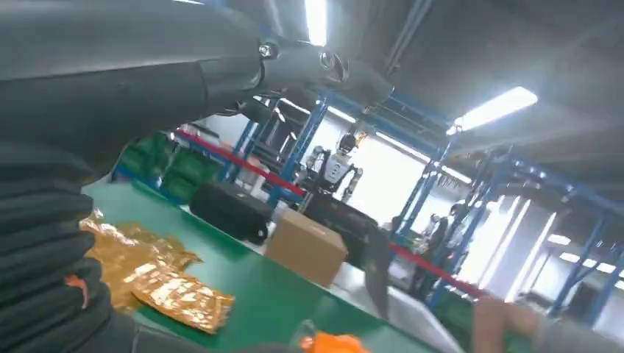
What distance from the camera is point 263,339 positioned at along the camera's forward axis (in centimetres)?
45.6

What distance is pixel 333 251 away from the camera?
851mm
